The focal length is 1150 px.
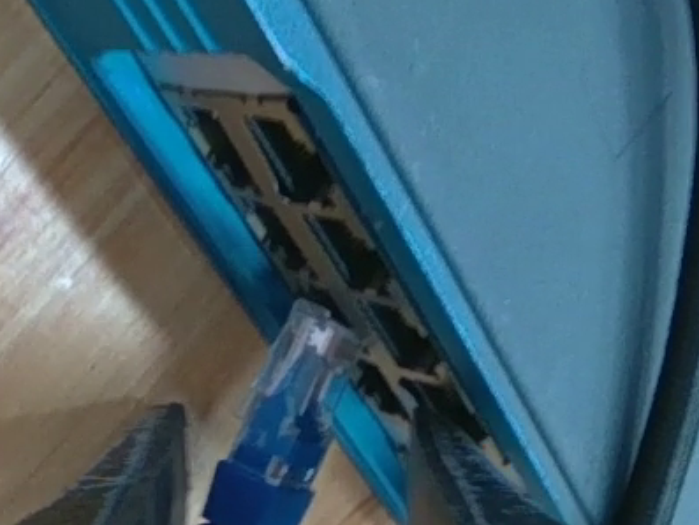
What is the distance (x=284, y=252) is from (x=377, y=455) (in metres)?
0.041

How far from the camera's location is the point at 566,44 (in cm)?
12.6

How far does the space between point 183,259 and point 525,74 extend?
0.172ft

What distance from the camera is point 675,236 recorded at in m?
0.146

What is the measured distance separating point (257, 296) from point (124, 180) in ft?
0.080

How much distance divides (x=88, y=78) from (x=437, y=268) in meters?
0.048

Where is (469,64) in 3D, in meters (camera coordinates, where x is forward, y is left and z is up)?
(0.117, -0.012, 0.020)

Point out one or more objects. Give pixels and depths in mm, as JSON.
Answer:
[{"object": "blue plug", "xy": [242, 515], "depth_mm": 143}]

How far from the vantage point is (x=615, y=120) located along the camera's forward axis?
0.440 ft

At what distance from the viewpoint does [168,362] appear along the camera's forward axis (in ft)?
0.495

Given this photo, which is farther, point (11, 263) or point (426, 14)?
point (11, 263)

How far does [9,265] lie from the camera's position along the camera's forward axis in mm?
134

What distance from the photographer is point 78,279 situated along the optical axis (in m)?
0.140

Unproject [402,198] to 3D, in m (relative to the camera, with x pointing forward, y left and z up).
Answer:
(0.114, -0.005, 0.006)

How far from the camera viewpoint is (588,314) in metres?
0.137

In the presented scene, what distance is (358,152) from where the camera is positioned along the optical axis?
0.109m

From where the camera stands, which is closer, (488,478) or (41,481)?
(488,478)
